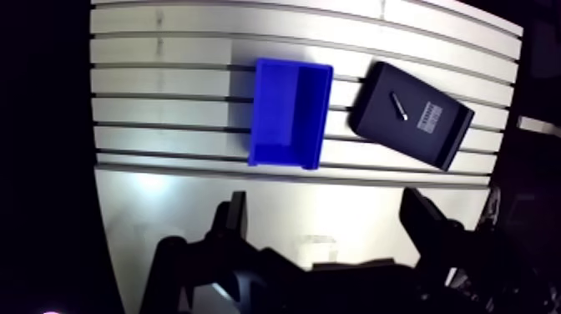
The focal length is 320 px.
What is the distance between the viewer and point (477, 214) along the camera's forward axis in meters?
0.597

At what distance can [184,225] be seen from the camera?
1.836ft

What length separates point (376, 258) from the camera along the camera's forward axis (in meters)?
0.618

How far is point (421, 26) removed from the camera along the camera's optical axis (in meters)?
0.457

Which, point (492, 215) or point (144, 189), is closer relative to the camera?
point (144, 189)

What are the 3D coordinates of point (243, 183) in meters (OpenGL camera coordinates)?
(-0.042, -0.038, -0.534)

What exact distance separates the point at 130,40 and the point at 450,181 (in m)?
0.641

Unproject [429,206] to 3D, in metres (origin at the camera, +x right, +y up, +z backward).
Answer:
(0.078, -0.022, -0.140)

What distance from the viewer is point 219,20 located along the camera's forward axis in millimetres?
445

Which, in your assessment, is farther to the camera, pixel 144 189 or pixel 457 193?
pixel 457 193

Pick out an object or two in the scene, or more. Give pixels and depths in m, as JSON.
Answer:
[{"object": "black tray", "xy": [376, 126], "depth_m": 0.514}, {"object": "white label", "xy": [428, 117], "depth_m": 0.512}, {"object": "blue bin", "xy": [275, 108], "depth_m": 0.500}, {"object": "desk", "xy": [167, 100], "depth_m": 0.486}]

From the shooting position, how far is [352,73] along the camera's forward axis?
1.588ft

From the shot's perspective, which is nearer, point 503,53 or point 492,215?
point 503,53

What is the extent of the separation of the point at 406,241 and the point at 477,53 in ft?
1.324

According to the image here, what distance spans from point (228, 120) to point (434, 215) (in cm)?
40.6

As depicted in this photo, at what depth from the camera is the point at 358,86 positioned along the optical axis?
1.619ft

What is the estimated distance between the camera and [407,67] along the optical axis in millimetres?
484

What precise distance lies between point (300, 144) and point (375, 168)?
15.5 cm
